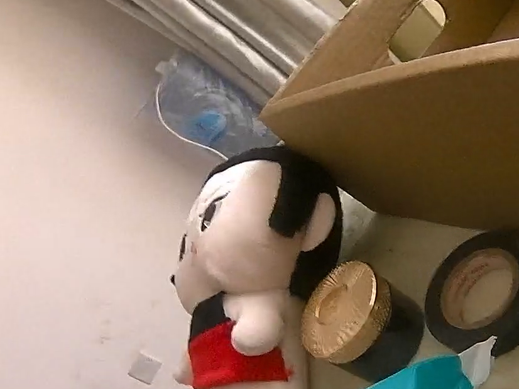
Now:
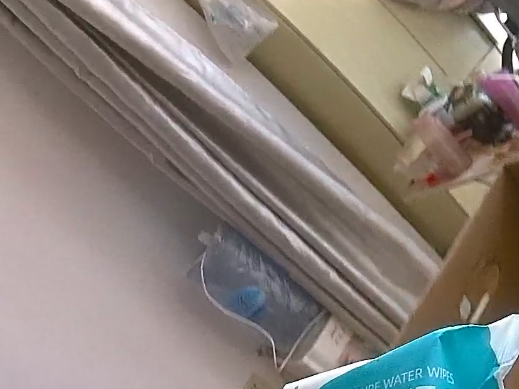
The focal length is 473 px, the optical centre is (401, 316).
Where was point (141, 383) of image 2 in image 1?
[100, 227]
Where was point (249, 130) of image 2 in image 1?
out of view
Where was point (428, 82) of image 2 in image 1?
out of view
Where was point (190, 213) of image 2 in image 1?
[148, 46]
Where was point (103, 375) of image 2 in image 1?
[61, 224]
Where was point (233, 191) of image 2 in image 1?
[187, 12]
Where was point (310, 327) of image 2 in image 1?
hidden
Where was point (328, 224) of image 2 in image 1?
[291, 41]
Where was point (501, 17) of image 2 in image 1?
out of view
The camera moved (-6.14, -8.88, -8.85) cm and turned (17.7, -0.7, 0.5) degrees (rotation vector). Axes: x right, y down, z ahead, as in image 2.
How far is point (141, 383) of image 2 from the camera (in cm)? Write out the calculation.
Same point in image 1: (100, 227)
Lens distortion: too large to triangulate
Depth by eye ≈ 122.5 cm
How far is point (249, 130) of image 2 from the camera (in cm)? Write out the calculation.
Same point in image 1: out of view, so can't triangulate
Depth by eye ≈ 100.9 cm
